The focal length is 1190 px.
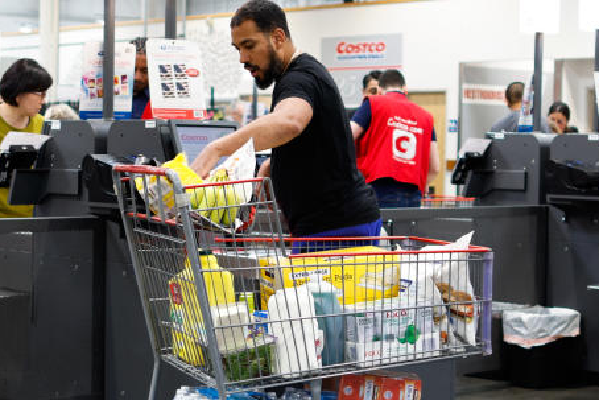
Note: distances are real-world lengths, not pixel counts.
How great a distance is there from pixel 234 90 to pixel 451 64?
9.47ft

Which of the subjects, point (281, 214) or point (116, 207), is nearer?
point (281, 214)

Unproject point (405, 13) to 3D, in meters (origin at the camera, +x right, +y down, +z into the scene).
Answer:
(1.30, -2.29, 14.65)

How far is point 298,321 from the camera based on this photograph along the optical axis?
10.6 ft

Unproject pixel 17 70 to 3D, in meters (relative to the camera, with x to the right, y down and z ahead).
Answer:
(-1.16, -0.53, 4.86)

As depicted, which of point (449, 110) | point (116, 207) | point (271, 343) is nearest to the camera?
point (271, 343)

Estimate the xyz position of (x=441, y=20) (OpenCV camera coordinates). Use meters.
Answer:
(1.69, -2.15, 14.28)

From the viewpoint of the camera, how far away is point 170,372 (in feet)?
14.1

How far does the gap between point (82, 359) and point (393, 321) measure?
61.8 inches

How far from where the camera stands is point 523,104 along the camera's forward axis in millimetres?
9775

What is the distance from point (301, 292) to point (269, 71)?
0.75 meters

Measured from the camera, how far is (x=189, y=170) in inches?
129

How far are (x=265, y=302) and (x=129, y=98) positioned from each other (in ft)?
5.51

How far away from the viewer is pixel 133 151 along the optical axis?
4412mm

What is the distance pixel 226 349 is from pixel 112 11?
2.12m

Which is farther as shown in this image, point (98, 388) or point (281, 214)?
point (98, 388)

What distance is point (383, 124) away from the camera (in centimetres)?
666

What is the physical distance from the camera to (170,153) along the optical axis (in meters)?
4.30

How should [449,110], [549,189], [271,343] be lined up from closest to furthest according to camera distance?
[271,343], [549,189], [449,110]

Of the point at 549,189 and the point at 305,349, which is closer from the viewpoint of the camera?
the point at 305,349

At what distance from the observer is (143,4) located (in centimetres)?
1772

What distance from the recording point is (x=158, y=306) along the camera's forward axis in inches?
145

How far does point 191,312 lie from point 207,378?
19cm
